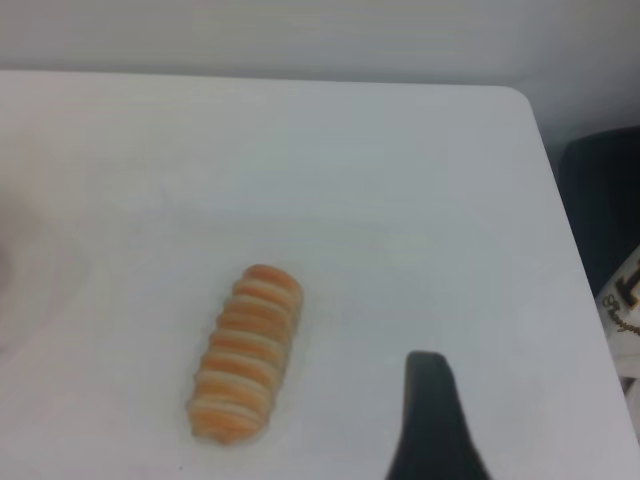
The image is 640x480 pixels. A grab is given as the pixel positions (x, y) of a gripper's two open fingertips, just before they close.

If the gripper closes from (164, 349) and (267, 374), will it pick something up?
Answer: No

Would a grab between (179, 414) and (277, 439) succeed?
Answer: No

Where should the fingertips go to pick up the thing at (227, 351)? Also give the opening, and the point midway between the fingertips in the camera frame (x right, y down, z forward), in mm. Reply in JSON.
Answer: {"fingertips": [[198, 342], [300, 367]], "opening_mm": 85, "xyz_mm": [-53, 88, 487]}

